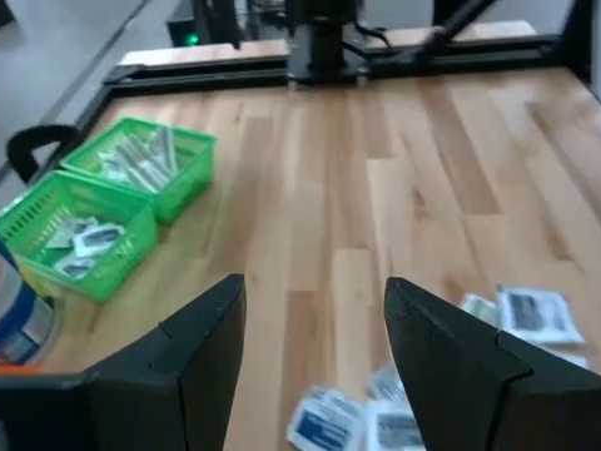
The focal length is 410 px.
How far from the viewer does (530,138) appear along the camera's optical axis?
508 mm

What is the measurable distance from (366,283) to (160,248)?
220 millimetres

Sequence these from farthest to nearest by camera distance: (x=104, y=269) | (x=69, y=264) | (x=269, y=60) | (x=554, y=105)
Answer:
(x=269, y=60) → (x=554, y=105) → (x=69, y=264) → (x=104, y=269)

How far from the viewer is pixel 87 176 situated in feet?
1.45

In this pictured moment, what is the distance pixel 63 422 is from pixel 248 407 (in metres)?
0.30

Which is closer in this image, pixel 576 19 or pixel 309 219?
pixel 309 219

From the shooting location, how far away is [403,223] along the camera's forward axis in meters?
0.43

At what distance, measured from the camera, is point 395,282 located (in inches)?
4.09

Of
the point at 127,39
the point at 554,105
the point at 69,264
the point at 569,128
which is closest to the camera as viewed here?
the point at 69,264

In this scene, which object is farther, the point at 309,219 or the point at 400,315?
the point at 309,219

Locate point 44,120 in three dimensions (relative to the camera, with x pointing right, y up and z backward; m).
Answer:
(-1.597, 0.652, -2.458)

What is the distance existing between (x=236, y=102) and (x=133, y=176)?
0.24m

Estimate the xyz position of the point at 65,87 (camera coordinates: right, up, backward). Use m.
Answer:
(-1.644, 0.969, -2.767)

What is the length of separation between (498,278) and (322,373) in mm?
184

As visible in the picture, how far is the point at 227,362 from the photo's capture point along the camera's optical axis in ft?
0.27

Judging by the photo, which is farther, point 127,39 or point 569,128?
point 127,39

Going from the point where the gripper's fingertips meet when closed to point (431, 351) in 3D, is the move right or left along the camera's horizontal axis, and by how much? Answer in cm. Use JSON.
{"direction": "right", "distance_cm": 2.0}

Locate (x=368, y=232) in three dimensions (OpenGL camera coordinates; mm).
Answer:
(71, -7, -425)

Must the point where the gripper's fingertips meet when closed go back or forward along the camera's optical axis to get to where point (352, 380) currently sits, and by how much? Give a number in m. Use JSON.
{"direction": "forward", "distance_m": 0.209}

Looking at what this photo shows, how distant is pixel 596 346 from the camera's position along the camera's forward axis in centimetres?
32.2

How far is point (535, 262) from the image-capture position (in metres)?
0.38

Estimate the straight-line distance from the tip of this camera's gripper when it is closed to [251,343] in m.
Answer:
0.26

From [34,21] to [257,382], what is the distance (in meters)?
4.73

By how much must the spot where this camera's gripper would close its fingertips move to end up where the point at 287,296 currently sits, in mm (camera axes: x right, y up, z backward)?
(-19, -46, -268)

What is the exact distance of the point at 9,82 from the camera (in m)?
2.90

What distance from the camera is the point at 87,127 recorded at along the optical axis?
59.6cm

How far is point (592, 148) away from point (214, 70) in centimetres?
56.5
